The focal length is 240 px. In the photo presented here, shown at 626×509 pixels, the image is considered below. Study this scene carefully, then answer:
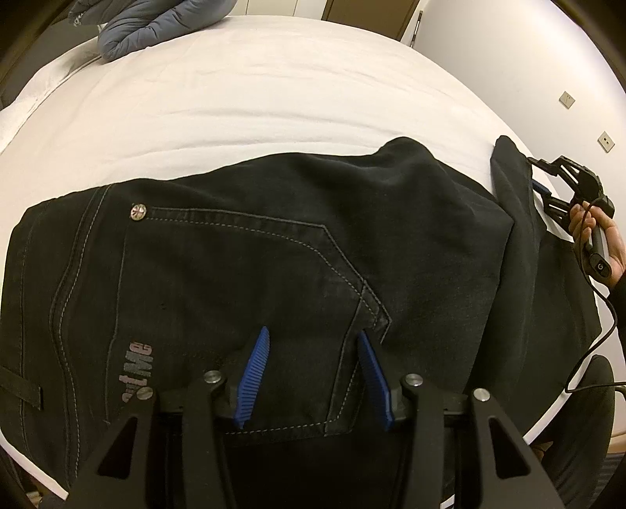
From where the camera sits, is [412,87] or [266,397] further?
[412,87]

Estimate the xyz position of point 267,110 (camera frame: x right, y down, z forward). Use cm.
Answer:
(-5.3, -16.9, 21.7)

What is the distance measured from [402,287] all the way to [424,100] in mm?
407

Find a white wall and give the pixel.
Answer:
[548, 78]

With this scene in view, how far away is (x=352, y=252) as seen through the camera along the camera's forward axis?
15.3 cm

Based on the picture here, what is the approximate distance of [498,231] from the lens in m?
0.189

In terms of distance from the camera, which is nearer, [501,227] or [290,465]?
[290,465]

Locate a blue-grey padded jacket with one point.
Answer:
(156, 23)

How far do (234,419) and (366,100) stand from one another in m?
0.366

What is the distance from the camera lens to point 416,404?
0.067 m

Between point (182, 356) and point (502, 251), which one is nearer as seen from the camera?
point (182, 356)

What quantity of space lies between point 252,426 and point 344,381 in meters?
0.058

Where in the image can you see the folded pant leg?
[513,188]

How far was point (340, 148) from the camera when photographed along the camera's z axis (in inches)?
8.31

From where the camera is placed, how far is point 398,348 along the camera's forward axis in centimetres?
13.8

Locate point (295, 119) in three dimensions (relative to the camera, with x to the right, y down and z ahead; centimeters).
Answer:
(-2.2, -15.4, 21.8)

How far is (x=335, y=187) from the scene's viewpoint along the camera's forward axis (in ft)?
0.551

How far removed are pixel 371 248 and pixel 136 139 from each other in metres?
0.249

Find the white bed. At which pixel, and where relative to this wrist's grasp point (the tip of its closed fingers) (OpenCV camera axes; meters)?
(254, 98), offset (-0.072, -0.232, 0.094)

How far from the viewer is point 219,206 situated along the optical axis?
0.462 feet

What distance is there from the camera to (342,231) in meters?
0.157
